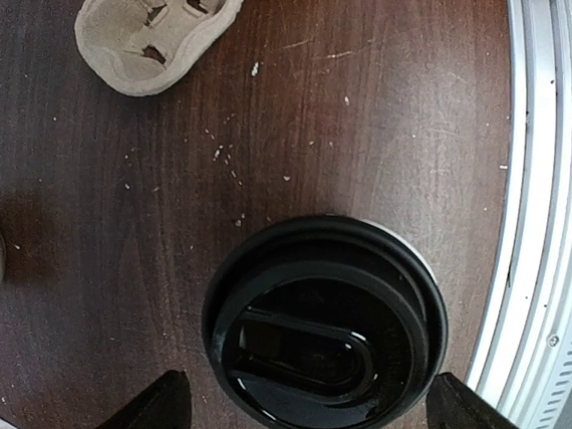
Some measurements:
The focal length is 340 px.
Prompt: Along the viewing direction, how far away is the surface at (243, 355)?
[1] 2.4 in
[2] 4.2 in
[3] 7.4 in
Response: 2

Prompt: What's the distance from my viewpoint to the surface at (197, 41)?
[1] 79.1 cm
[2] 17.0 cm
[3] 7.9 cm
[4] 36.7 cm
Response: 2

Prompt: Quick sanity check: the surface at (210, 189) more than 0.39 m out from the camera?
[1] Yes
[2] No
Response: 2

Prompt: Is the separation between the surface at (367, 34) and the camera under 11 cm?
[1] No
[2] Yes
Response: 1

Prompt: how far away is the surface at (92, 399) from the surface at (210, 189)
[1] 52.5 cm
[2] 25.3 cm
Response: 2

